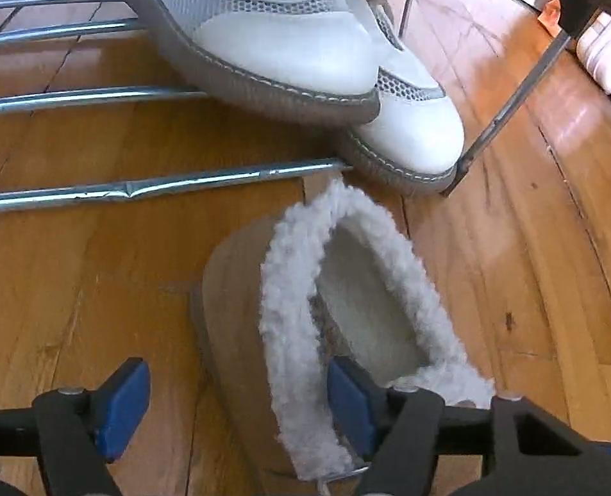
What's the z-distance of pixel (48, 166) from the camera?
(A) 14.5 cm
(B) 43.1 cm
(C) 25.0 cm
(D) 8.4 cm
C
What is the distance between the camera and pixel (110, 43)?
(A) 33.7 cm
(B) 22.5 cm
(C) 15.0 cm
A
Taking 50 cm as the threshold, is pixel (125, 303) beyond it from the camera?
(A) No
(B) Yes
A
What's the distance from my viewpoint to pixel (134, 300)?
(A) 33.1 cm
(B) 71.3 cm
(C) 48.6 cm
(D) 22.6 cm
D
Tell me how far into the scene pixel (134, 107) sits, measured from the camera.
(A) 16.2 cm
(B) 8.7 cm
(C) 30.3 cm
C
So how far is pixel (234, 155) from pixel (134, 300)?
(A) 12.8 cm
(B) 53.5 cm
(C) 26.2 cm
A
